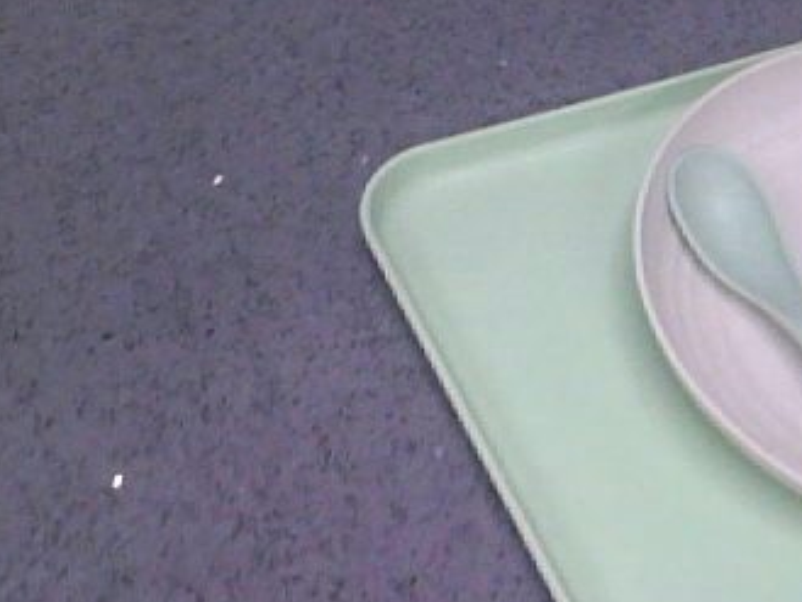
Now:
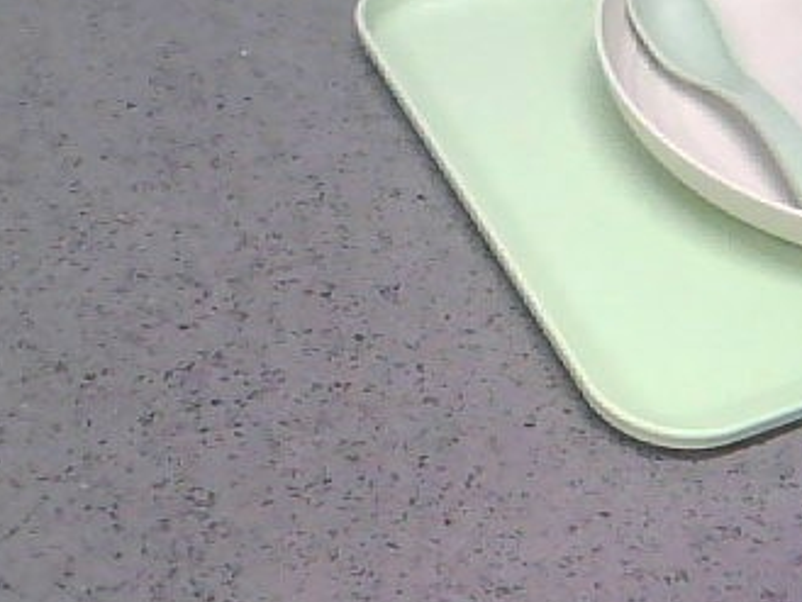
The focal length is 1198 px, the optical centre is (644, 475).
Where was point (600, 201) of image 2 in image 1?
[640, 450]
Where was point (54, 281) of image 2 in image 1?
[27, 596]
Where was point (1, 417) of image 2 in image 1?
out of view
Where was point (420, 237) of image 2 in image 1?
[438, 510]
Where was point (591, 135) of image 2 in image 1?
[627, 357]
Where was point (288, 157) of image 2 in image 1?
[288, 402]
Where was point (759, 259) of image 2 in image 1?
out of view
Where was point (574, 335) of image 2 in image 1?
out of view
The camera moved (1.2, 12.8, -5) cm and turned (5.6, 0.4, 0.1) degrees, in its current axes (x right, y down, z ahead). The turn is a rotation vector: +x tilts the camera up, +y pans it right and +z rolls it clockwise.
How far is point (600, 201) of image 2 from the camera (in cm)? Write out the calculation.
In image 1: (640, 450)
Lens distortion: small
Without the rotation = (640, 450) rotated by (-5.6, -0.4, -0.1) degrees = (632, 567)
Shift in y = 567 - 201 = 366 px
Pixels from centre = 567 - 475 = 92 px
Depth = (focal length · move down - pixels from centre · move ahead) / shift = (1198 · 12.8 - 92 · (-5)) / 366 = (15334.4 - (-460)) / 366 = 15794.4 / 366 = 43.2 cm
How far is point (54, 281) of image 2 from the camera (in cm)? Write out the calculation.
In image 1: (27, 596)
Lens distortion: small
Without the rotation = (27, 596) rotated by (-5.6, -0.4, -0.1) degrees = (7, 718)
Shift in y = 718 - 281 = 437 px
Pixels from centre = 718 - 475 = 243 px
Depth = (focal length · move down - pixels from centre · move ahead) / shift = (1198 · 12.8 - 243 · (-5)) / 437 = (15334.4 - (-1215)) / 437 = 16549.4 / 437 = 37.9 cm
